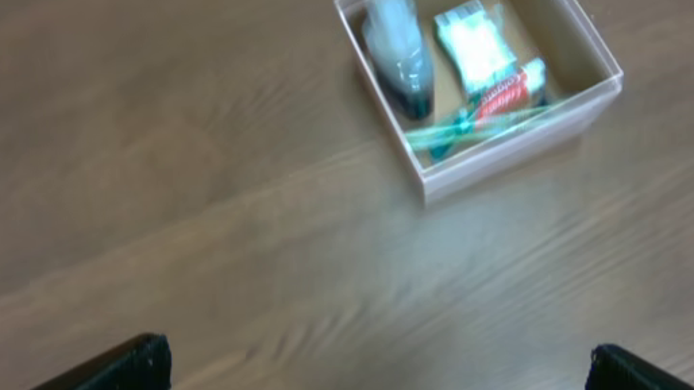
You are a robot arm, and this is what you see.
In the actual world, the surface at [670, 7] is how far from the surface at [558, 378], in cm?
Estimated: 41.1 centimeters.
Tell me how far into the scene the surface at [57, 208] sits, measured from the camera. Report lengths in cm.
It's 54.1 centimeters away.
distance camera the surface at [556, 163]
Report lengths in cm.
That's 44.4 centimeters.
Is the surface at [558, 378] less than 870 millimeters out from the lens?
yes
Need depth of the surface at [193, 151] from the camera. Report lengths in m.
Estimated at 0.522 meters.
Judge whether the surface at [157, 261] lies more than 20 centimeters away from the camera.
yes
